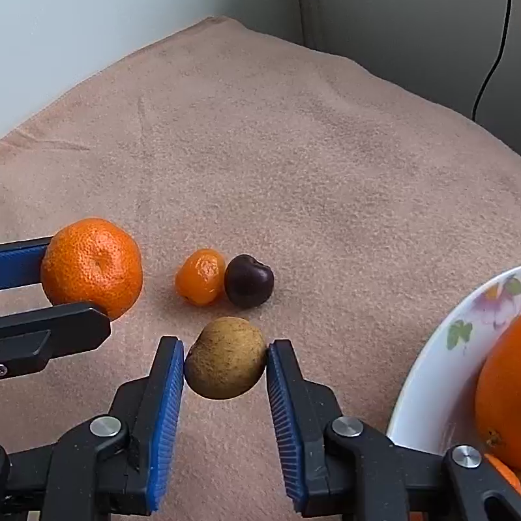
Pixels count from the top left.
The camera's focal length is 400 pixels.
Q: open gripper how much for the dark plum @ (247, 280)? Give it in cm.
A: roughly 2.4 centimeters
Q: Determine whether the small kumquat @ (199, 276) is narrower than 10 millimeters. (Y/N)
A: N
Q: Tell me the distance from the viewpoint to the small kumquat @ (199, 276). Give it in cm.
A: I'd say 19.0 centimeters.
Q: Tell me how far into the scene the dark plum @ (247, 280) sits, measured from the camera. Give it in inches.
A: 7.2 inches or so.
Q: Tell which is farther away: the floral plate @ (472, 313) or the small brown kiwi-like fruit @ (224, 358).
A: That would be the floral plate.
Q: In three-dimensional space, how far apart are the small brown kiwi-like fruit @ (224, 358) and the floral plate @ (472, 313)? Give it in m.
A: Best guess: 0.102 meters.
